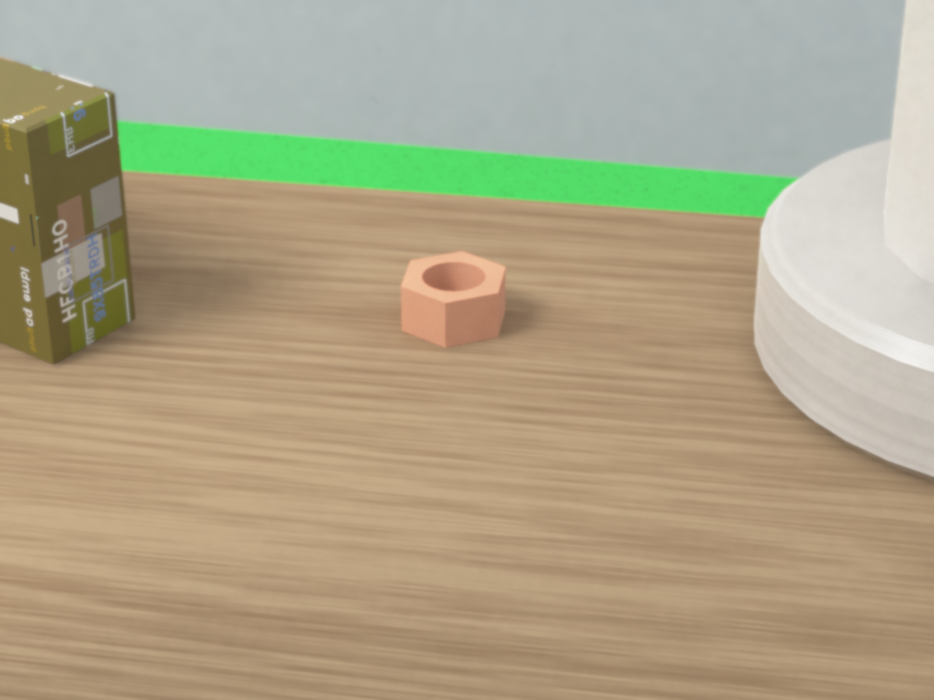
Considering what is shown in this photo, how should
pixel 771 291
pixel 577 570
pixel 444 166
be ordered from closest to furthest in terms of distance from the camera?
1. pixel 577 570
2. pixel 771 291
3. pixel 444 166

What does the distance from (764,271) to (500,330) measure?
0.243 ft

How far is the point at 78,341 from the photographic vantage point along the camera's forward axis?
0.54 meters

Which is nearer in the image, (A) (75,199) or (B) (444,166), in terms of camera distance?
(A) (75,199)

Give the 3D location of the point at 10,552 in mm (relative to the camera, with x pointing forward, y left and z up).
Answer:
(466, 102, -45)

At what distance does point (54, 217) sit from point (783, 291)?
18.1 cm

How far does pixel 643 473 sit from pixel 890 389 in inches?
2.38

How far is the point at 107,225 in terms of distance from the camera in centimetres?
53.8

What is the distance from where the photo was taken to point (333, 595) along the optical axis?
0.45 metres

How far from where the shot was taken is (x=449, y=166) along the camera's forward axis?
2.117 ft

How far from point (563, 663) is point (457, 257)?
6.26 inches

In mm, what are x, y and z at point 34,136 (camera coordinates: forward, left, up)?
(507, 105, 52)

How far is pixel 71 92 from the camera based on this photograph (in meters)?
0.53

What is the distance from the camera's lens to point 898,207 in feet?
1.67

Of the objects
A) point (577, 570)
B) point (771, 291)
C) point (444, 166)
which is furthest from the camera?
point (444, 166)

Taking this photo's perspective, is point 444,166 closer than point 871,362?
No

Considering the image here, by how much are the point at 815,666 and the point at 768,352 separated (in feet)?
0.37

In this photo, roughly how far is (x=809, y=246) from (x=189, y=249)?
0.18 m

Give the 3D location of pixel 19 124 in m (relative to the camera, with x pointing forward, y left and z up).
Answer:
(0.507, 0.109, 0.055)

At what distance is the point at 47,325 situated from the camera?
531 mm

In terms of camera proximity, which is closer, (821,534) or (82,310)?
(821,534)

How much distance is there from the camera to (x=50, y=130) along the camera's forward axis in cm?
51.1

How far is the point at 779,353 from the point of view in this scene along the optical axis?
0.52m
